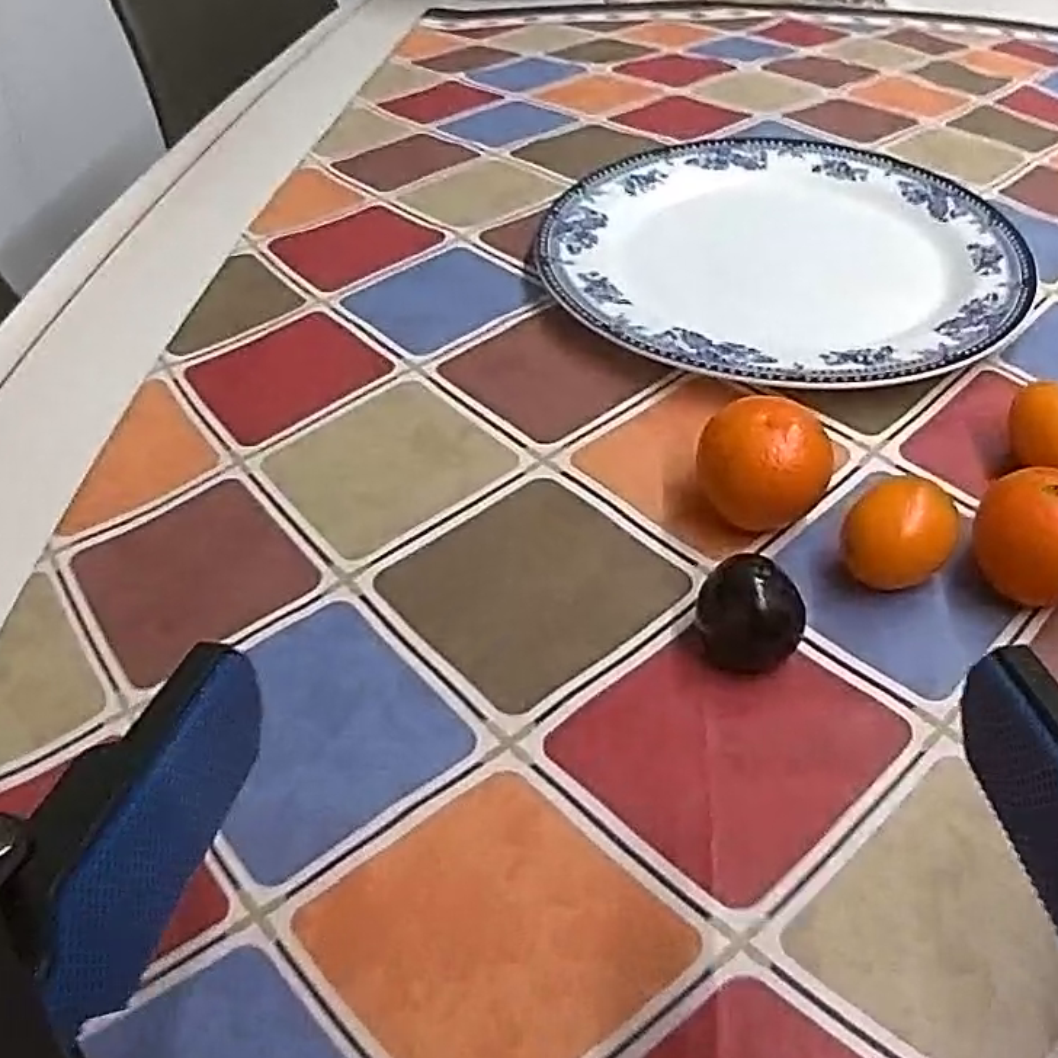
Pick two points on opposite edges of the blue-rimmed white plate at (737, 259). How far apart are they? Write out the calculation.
Real size ≈ 21.7 cm
Opposite edges: (538, 235), (1035, 287)
Size in the image = sqrt((1035 - 538)^2 + (287 - 235)^2) = 500 px
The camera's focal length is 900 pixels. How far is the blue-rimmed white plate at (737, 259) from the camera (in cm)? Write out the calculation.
Depth = focal length * real size / size in the image = 900 * 21.7 / 500 = 39.1 cm
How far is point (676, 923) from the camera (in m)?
0.171
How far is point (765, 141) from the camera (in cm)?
46.8
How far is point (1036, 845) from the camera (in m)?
0.084
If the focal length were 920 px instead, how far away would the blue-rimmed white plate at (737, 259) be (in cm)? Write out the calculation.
Depth = focal length * real size / size in the image = 920 * 21.7 / 500 = 39.9 cm
